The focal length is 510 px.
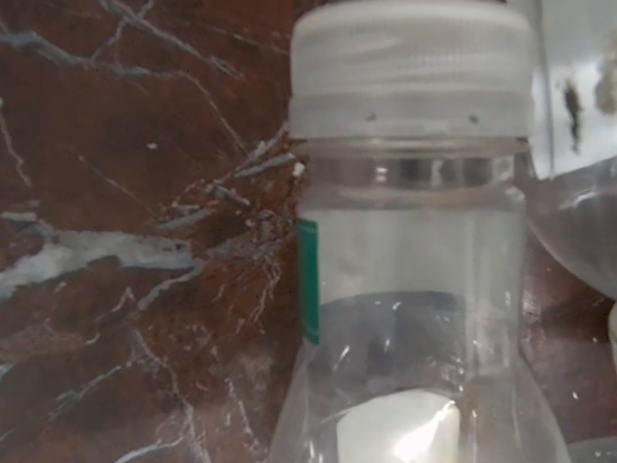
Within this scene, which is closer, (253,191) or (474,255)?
(474,255)

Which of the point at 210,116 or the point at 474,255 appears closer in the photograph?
the point at 474,255

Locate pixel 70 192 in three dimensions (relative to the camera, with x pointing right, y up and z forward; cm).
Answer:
(-4.6, 0.7, 11.0)

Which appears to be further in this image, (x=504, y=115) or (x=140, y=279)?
(x=140, y=279)

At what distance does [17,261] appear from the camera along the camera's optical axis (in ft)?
0.372

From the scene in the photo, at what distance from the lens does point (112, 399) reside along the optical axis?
122 mm

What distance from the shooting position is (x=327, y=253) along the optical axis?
78 millimetres

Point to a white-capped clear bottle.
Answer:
(413, 348)

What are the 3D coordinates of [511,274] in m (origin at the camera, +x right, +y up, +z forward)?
(0.032, -0.006, 0.077)

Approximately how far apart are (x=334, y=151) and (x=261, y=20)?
0.130 feet

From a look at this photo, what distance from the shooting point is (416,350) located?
0.076m

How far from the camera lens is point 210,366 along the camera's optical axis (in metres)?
0.121

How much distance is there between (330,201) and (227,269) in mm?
44

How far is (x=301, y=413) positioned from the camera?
0.080 metres

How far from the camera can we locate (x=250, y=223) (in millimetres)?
113

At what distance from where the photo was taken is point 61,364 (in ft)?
0.392

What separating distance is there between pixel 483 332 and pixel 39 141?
8.9cm
